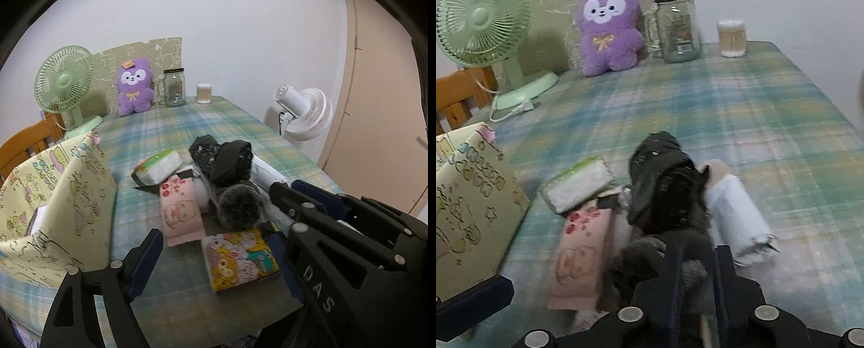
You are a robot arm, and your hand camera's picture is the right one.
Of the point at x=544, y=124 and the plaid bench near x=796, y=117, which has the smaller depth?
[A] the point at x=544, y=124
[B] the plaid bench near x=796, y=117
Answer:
B
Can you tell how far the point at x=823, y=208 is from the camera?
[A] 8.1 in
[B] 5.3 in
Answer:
A
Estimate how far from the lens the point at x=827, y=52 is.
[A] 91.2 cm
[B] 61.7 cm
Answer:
B
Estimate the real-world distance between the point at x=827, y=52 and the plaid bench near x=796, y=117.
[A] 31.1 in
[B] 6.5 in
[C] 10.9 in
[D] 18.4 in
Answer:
D
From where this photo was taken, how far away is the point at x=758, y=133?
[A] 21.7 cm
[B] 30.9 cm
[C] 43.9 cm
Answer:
B
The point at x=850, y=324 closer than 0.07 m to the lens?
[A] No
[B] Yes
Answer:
A
